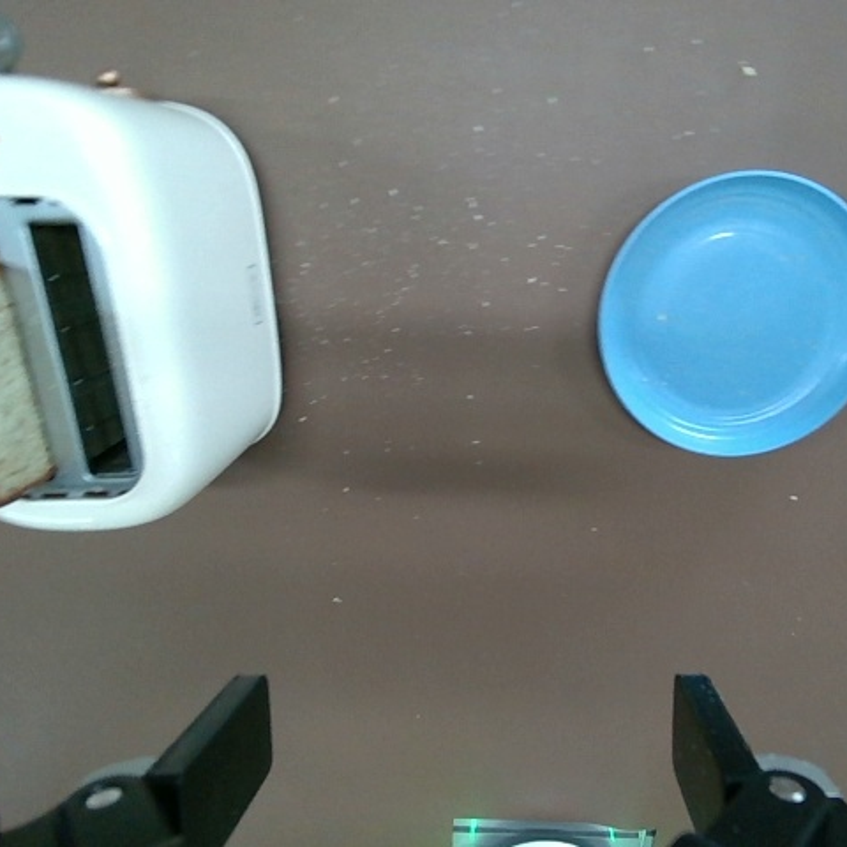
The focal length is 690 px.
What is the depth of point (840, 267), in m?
0.47
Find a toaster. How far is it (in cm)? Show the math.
Pixel: (113, 202)
Edges: (87, 87), (140, 522)
Size in pixels = √((140 − 87)² + (522 − 87)²) = 438 px
True size ≈ 21.2 cm
Depth = focal length × true size / size in pixels = 690 × 21.2 / 438 = 33.4 cm
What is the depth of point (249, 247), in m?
0.43
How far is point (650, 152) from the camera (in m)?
0.46
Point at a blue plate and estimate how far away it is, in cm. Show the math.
Pixel: (745, 309)
Edges: (647, 217), (839, 409)
Size in pixels = √((839 − 647)² + (409 − 217)²) = 272 px
True size ≈ 19.6 cm
Depth = focal length × true size / size in pixels = 690 × 19.6 / 272 = 49.7 cm
